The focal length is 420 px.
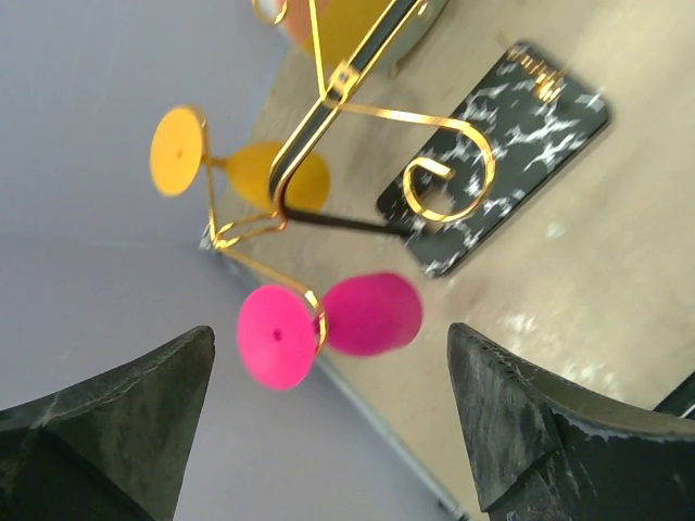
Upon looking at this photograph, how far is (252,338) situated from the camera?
0.314m

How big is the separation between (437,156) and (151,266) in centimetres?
51.6

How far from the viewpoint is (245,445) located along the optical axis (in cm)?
51.0

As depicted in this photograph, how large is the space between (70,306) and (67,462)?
0.590 meters

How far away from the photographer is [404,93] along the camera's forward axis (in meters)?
0.571

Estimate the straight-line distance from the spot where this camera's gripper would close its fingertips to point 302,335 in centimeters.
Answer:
14.3

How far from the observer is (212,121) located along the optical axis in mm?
715

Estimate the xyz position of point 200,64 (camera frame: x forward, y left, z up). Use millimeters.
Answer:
(645, 235, 307)

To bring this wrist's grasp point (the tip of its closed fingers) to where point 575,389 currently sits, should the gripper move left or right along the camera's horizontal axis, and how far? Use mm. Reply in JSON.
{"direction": "right", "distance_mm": 55}

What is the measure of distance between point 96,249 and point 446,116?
58.7 cm

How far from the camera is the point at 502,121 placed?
47.7 cm

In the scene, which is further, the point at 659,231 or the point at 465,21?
the point at 465,21

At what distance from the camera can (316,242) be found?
66.3cm

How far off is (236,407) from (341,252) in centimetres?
26.0

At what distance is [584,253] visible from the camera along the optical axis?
44.7cm

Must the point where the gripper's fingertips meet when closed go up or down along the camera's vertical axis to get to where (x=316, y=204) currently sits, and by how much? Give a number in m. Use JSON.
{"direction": "up", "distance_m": 0.091}

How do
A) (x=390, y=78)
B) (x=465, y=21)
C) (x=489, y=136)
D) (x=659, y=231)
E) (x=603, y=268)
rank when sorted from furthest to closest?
1. (x=390, y=78)
2. (x=465, y=21)
3. (x=489, y=136)
4. (x=603, y=268)
5. (x=659, y=231)

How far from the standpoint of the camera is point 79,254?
2.158 feet

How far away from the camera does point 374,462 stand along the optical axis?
0.586 metres

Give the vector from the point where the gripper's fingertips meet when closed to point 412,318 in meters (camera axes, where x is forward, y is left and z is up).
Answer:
(0.257, -0.065, -0.027)

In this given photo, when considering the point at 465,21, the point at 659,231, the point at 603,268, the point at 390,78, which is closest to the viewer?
the point at 659,231

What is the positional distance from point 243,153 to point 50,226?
0.418m

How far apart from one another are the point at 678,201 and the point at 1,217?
2.701ft

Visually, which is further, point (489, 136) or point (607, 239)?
point (489, 136)

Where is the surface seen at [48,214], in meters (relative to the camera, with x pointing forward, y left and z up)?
(0.623, 0.454, 0.074)

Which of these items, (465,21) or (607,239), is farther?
(465,21)

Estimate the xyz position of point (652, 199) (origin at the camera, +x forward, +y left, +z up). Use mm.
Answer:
(412, -295, 64)
